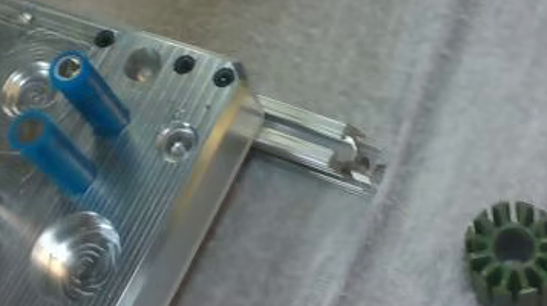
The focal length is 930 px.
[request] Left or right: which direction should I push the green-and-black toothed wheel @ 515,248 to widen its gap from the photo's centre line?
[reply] right
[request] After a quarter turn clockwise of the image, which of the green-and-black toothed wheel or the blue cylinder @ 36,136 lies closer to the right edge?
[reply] the blue cylinder
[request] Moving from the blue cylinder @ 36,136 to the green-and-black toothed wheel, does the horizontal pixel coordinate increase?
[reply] yes
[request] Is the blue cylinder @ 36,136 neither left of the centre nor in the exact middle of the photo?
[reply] no
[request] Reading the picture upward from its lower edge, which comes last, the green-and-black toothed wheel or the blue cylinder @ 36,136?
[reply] the blue cylinder
